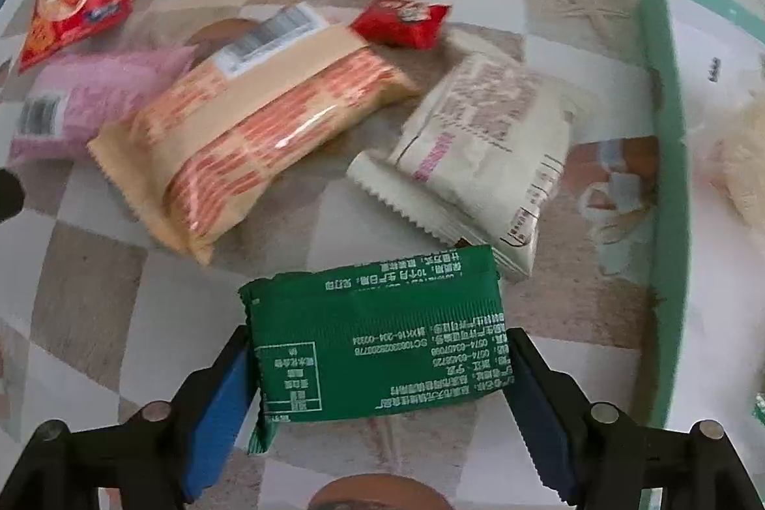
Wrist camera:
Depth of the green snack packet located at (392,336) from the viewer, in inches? 3.9 inches
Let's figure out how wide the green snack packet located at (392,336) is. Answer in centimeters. 3.9 centimeters
